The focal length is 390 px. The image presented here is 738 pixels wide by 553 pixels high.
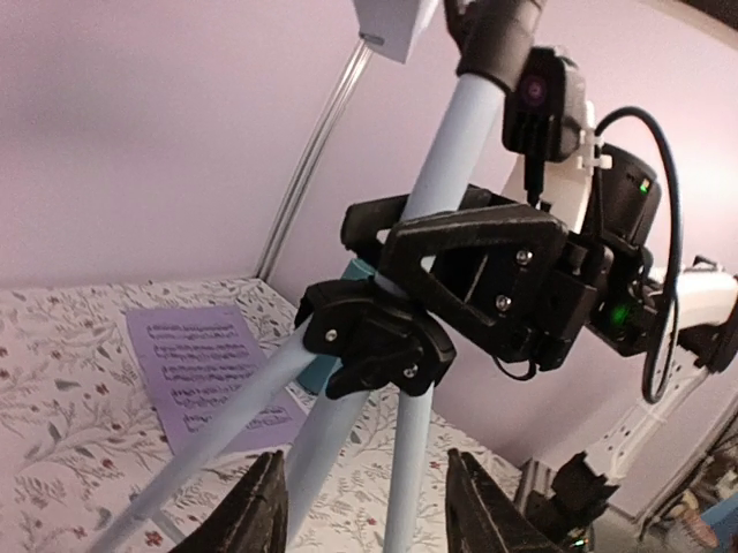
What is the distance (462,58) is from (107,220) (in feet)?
1.99

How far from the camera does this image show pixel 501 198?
0.18 metres

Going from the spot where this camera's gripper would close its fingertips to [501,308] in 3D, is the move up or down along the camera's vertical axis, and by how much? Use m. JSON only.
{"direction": "up", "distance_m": 0.036}

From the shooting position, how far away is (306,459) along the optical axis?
0.17 meters

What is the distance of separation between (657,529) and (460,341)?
1.976ft

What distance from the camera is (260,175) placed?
2.575ft

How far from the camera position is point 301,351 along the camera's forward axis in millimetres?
143

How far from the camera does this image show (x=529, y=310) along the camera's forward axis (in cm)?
16.2

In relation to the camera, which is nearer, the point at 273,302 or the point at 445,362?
the point at 445,362

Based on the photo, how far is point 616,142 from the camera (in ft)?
1.95

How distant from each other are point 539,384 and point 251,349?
0.51 metres

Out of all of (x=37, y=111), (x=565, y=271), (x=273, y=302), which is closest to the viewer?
(x=565, y=271)

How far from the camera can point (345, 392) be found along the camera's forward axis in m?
0.13

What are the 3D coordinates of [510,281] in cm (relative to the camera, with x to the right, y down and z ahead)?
(5.9, 0.4, 15.4)

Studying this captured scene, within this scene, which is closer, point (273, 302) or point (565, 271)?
point (565, 271)

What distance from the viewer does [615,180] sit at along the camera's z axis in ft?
0.68

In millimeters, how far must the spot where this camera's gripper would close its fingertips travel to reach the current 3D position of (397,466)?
59

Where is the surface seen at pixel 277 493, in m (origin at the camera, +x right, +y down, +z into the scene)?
(-0.021, 0.053, 0.082)

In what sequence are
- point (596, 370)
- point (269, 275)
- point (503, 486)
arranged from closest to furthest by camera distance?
point (503, 486)
point (596, 370)
point (269, 275)

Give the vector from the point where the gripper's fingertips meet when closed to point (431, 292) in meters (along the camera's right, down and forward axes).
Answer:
(0.023, -0.044, 0.045)

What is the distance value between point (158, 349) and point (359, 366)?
1.562 feet

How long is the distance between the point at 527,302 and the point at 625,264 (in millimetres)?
131

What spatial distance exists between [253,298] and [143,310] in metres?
0.26

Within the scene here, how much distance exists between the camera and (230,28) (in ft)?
1.74

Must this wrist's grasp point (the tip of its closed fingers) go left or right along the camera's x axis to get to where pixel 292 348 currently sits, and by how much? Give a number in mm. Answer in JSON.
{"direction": "left", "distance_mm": 28}

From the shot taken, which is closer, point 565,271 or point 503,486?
point 565,271

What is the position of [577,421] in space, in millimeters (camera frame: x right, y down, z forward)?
(395, 280, 626)
